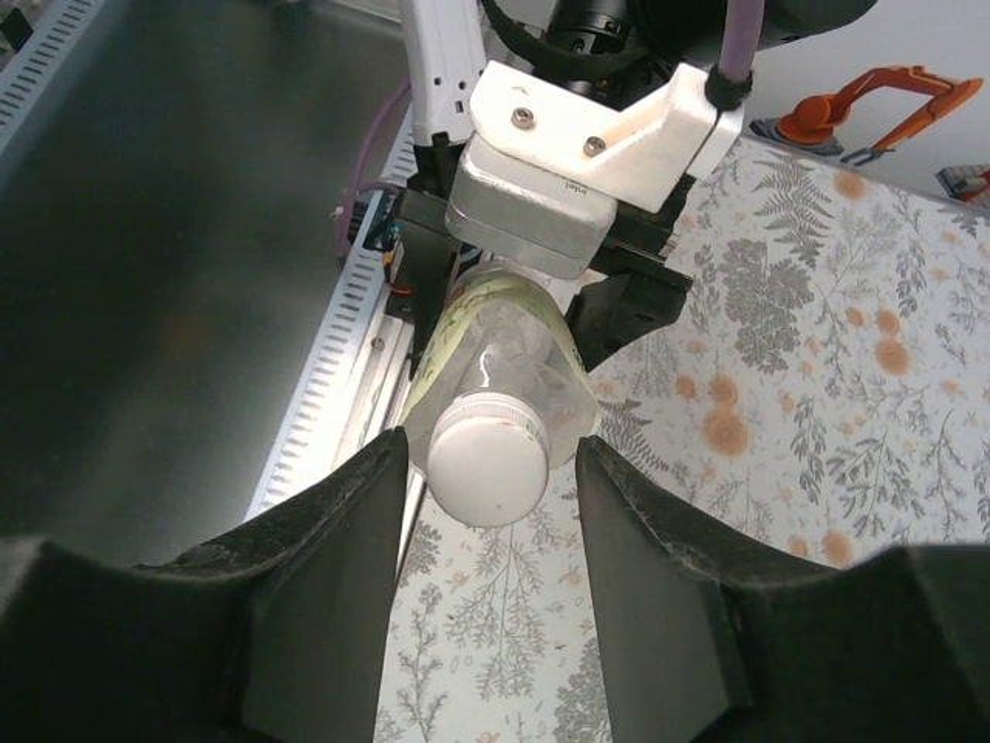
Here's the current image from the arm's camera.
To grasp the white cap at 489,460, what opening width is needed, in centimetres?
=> Best guess: 2.9 centimetres.
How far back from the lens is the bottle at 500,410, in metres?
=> Approximately 0.146 metres.
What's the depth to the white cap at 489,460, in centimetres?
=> Maybe 14.6 centimetres.
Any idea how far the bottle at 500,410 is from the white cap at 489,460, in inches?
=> About 0.5 inches.
